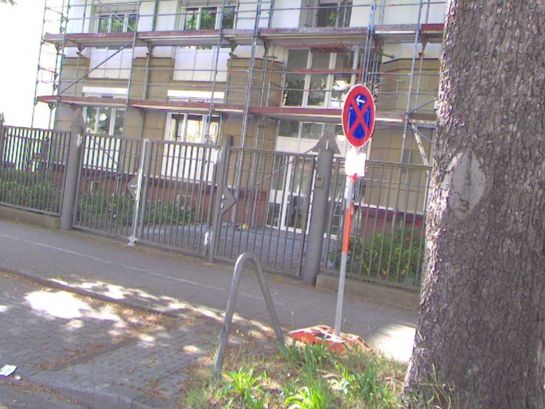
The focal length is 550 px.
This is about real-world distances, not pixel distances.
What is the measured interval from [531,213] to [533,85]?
71 centimetres

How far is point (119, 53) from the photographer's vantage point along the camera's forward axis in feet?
60.7

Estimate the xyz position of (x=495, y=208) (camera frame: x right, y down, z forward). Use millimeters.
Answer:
(1290, 22, 3250)

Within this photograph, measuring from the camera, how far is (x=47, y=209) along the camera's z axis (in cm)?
1184

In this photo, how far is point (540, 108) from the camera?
3.25m

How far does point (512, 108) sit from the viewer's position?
3.21 m

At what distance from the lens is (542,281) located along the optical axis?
130 inches

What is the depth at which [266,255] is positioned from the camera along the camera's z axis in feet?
35.2

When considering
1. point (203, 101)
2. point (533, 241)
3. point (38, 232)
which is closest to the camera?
point (533, 241)

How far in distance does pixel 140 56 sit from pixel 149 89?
1.20m

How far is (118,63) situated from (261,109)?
677 cm

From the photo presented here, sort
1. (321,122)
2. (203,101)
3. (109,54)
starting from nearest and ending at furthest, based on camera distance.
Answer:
(321,122) → (203,101) → (109,54)

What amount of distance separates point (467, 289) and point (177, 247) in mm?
7703

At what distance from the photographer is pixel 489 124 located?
327 centimetres

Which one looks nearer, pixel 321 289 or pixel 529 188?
pixel 529 188

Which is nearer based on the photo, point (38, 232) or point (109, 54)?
point (38, 232)

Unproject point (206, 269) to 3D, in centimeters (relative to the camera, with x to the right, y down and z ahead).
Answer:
(-109, 102, 896)

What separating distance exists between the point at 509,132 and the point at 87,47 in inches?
696

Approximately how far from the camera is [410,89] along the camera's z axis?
13.8 meters

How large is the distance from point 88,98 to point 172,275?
12923mm

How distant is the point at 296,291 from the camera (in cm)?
801

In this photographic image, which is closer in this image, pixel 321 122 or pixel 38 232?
pixel 38 232

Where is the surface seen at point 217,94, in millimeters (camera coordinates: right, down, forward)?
(-1647, -3177, 16347)
